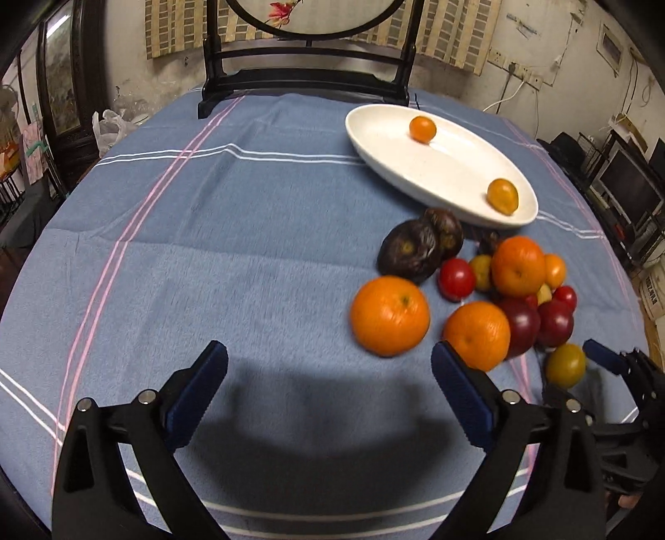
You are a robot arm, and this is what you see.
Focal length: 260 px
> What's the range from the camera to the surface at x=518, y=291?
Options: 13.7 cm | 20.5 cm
13.7 cm
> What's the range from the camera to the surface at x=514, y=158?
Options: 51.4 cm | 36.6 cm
36.6 cm
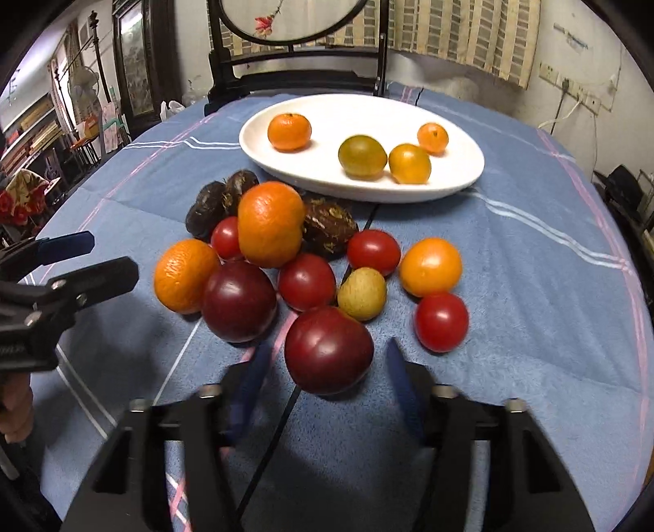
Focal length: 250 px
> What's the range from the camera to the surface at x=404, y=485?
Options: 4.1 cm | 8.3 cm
8.3 cm
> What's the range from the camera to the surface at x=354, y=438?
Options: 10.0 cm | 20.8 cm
10.0 cm
